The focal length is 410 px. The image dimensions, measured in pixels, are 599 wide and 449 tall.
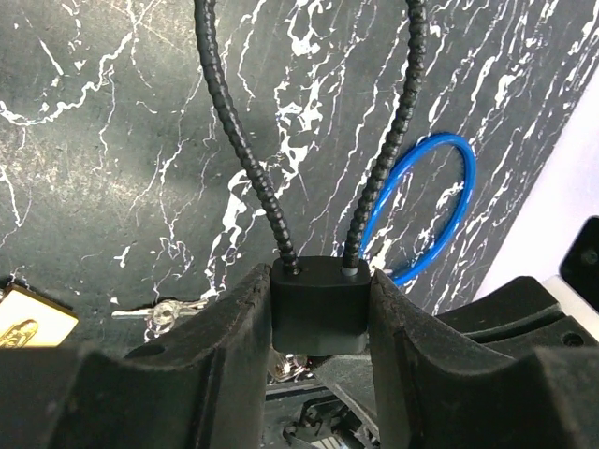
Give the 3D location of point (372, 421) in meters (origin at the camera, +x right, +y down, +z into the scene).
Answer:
(0.030, 0.082, 0.165)

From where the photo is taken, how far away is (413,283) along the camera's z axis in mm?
540

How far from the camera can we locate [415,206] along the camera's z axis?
1.529 feet

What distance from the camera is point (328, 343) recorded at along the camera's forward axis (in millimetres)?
136

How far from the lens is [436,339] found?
80 millimetres

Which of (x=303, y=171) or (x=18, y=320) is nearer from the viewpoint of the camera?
(x=18, y=320)

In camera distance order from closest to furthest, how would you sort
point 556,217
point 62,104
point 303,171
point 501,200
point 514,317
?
point 514,317 → point 62,104 → point 303,171 → point 501,200 → point 556,217

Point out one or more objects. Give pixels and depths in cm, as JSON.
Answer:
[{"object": "black lock", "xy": [321, 299], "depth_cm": 12.9}]

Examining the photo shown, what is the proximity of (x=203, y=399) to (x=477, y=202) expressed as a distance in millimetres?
564

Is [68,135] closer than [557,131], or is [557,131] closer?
[68,135]

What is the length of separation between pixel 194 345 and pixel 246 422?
26 mm

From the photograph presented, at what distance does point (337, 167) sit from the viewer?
0.368 metres

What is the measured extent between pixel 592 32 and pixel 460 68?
31.4 centimetres

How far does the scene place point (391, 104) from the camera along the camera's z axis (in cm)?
37.5

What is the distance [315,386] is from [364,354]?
383mm

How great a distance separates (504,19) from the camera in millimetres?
421

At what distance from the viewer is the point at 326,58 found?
31.3cm

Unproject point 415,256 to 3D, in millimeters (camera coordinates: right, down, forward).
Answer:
(150, 42, 513)
